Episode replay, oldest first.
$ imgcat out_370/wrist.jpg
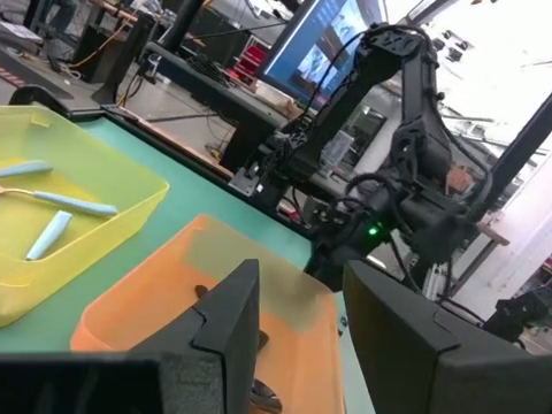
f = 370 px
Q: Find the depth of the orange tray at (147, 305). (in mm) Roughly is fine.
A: 364 millimetres
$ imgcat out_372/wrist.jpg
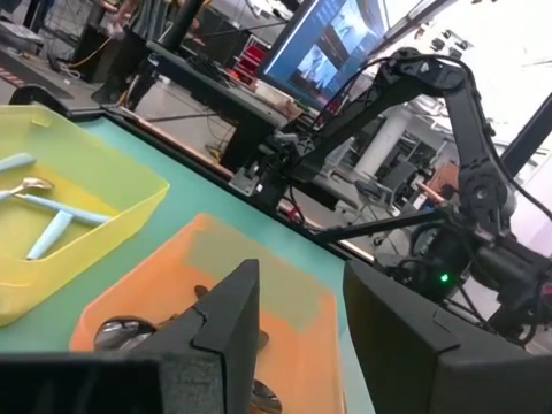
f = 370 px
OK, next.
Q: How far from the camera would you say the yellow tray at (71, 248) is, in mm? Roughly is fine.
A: 290 millimetres
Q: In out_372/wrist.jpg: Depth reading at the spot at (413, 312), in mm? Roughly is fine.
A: 72 millimetres
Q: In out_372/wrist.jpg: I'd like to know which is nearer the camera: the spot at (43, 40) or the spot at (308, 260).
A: The spot at (308, 260)
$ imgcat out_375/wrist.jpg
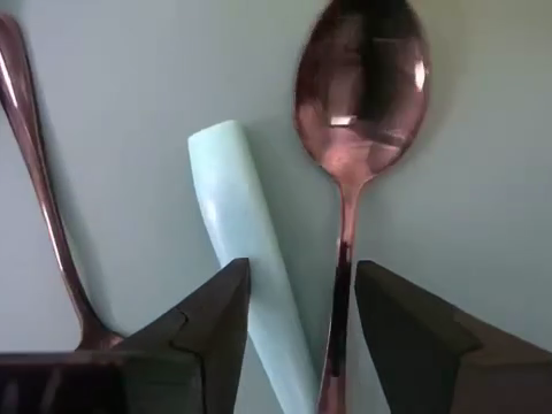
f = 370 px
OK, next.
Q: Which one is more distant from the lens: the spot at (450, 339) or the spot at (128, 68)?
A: The spot at (128, 68)
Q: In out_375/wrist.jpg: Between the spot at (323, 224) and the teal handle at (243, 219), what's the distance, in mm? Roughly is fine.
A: 27 millimetres
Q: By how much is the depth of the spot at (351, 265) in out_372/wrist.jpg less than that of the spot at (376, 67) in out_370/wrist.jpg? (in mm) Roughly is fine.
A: 533 millimetres
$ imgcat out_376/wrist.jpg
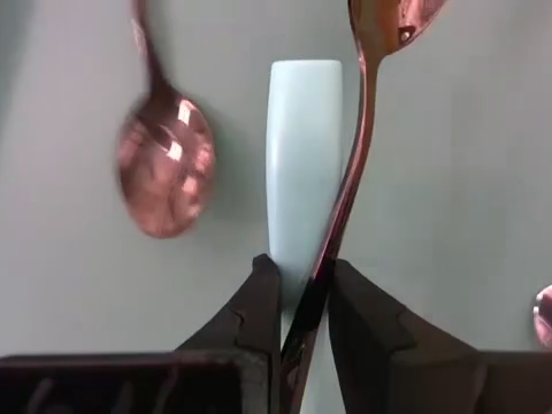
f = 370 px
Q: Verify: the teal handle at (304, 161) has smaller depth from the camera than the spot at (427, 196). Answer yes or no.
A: Yes
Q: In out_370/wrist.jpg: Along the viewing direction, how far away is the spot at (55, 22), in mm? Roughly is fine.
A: 3426 millimetres
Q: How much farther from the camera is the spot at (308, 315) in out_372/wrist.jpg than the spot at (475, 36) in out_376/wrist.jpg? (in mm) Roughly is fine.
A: 318 millimetres
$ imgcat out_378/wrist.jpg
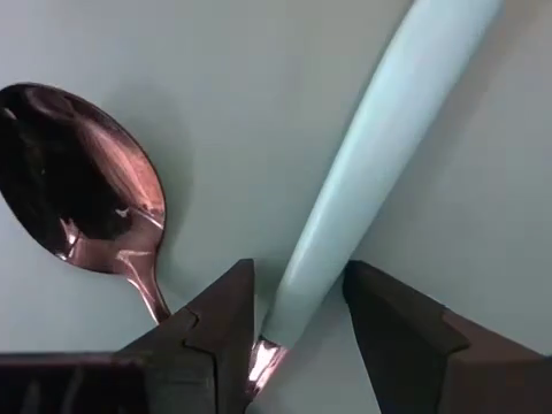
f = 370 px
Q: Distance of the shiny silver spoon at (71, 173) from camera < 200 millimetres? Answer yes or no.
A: Yes
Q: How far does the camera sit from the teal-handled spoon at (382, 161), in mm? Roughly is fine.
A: 89 millimetres
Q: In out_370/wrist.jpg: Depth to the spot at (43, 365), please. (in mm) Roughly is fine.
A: 34 millimetres
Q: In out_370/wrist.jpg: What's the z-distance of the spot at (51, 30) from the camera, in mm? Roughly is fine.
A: 3433 millimetres
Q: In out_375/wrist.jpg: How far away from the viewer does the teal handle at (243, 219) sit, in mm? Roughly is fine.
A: 110 millimetres
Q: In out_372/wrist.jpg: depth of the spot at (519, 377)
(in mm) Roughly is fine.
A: 43 millimetres
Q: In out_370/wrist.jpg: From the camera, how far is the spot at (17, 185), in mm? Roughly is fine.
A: 411 millimetres
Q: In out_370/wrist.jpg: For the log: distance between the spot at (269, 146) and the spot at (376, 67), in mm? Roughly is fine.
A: 267 millimetres
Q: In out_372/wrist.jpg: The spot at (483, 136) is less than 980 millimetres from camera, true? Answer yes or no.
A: Yes
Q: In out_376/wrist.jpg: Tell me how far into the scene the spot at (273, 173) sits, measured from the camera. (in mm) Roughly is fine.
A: 99 millimetres
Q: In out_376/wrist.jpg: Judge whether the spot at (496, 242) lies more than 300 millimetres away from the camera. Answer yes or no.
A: No
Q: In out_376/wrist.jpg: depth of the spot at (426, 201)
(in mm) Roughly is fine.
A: 154 millimetres
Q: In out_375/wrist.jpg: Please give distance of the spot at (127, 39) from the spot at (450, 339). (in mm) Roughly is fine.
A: 128 millimetres
